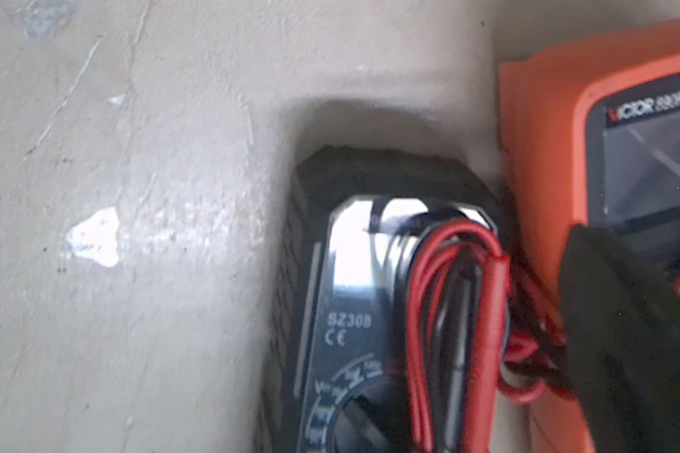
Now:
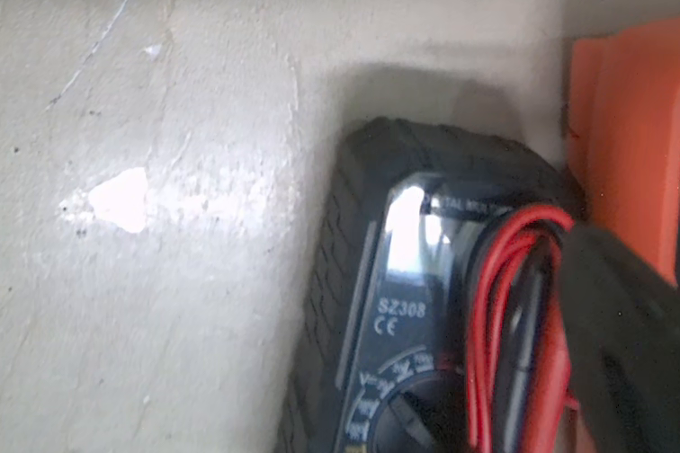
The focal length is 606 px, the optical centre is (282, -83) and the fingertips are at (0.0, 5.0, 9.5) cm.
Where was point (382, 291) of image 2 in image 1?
[330, 305]
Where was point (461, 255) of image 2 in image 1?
[401, 268]
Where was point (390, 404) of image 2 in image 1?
[345, 408]
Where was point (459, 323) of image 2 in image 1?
[401, 330]
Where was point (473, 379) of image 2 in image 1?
[413, 381]
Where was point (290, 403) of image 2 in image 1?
[260, 414]
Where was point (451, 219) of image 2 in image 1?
[392, 235]
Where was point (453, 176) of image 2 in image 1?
[388, 196]
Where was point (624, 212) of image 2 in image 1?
[543, 219]
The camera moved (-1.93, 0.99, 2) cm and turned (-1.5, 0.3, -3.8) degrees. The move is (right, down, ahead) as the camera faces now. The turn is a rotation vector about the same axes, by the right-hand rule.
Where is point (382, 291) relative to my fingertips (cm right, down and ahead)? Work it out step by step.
Same point in image 1: (330, 305)
Lens distortion: small
Without the rotation = (330, 305) rotated by (1.5, -0.3, 3.8) degrees = (301, 285)
Shift in x = 301 − 382 = -81 px
Pixels from centre = 301 − 282 = 19 px
Depth = (focal length × move right − pixels from centre × move ahead) ÷ shift = (606 × (-1.93) − 19 × 2) ÷ (-81) = (-1169.58 − 38) ÷ (-81) = -1207.58 ÷ (-81) = 14.9 cm
Right of the camera ≈ 2.5 cm
Down from the camera ≈ 8.6 cm
From the fingertips = (right, down, depth) − fingertips = (2.5, 8.6, 14.9) − (0.0, 5.0, 9.5) = (2.5, 3.6, 5.4) cm
Between the fingers? no
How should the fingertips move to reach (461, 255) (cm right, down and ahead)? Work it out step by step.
Same point in image 1: (401, 268)
Lens distortion: small
Without the rotation = (401, 268) rotated by (1.5, -0.3, 3.8) degrees = (373, 254)
Shift in x = 373 − 461 = -88 px
Pixels from centre = 373 − 282 = 91 px
Depth = (focal length × move right − pixels from centre × move ahead) ÷ shift = (606 × (-1.93) − 91 × 2) ÷ (-88) = (-1169.58 − 182) ÷ (-88) = -1351.58 ÷ (-88) = 15.4 cm
Right of the camera ≈ 4.6 cm
Down from the camera ≈ 8.1 cm
From the fingertips = (right, down, depth) − fingertips = (4.6, 8.1, 15.4) − (0.0, 5.0, 9.5) = (4.6, 3.1, 5.9) cm
Between the fingers? no
